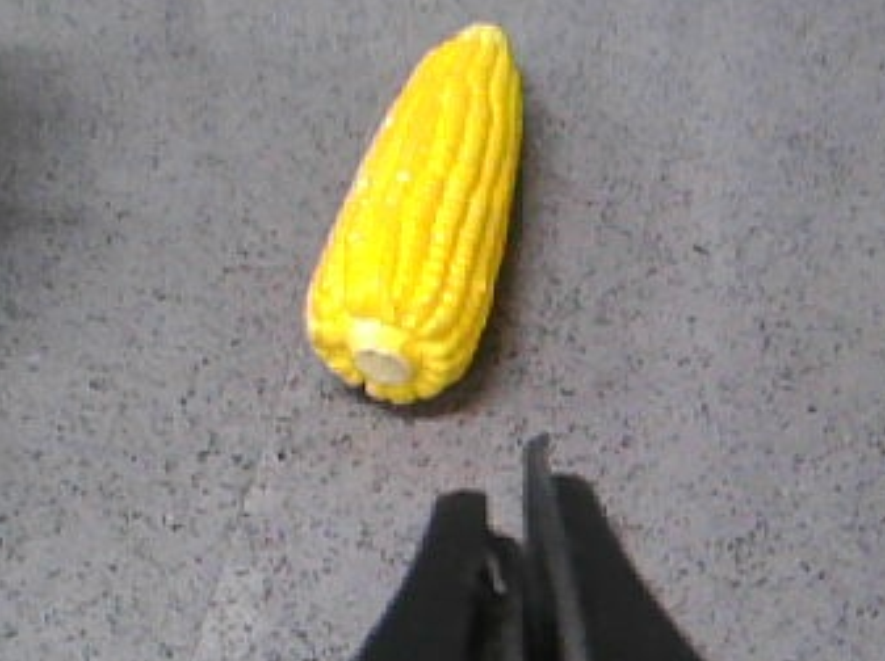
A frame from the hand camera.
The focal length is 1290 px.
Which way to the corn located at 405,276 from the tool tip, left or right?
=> left
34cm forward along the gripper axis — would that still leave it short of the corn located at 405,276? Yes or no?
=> no
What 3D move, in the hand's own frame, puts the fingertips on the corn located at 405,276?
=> 2.9cm to the left, then 6.5cm down, then 23.2cm forward
